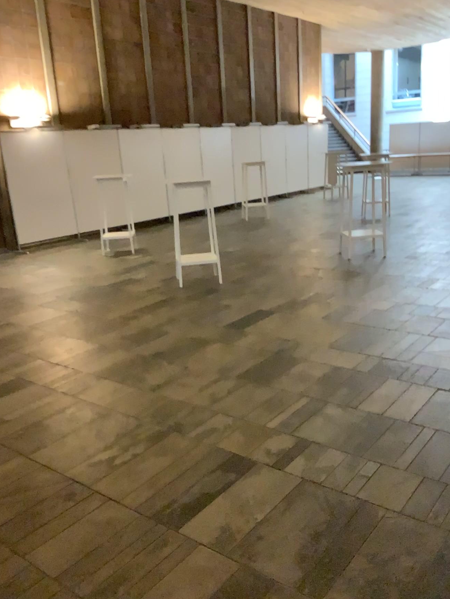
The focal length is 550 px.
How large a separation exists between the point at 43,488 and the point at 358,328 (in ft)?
8.83

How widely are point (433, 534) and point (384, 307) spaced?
284 centimetres

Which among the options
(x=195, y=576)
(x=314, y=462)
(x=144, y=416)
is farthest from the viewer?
(x=144, y=416)

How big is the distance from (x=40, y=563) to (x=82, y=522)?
25cm

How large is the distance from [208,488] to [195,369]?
53.3 inches

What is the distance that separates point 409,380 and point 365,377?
0.27 metres

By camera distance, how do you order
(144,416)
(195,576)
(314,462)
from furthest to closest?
(144,416) → (314,462) → (195,576)

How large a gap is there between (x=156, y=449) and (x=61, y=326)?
2.41 metres

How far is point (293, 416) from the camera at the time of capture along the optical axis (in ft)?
10.2

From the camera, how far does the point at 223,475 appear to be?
260 centimetres

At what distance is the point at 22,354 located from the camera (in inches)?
170

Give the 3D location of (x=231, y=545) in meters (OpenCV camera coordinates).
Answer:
(0.03, 0.95, 2.13)

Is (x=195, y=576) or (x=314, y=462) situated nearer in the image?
(x=195, y=576)

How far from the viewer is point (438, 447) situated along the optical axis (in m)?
2.69

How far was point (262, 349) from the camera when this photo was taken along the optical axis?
4.08 meters

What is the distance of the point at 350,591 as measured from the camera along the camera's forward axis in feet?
6.18

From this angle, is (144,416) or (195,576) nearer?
(195,576)

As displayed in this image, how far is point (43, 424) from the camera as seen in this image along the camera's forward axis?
10.5 ft

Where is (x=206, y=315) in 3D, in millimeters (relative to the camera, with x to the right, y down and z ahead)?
(-170, 146, 4924)

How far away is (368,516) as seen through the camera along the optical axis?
2.25 m

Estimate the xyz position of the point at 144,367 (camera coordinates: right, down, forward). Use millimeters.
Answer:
(-574, 482, 3902)

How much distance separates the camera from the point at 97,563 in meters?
2.08
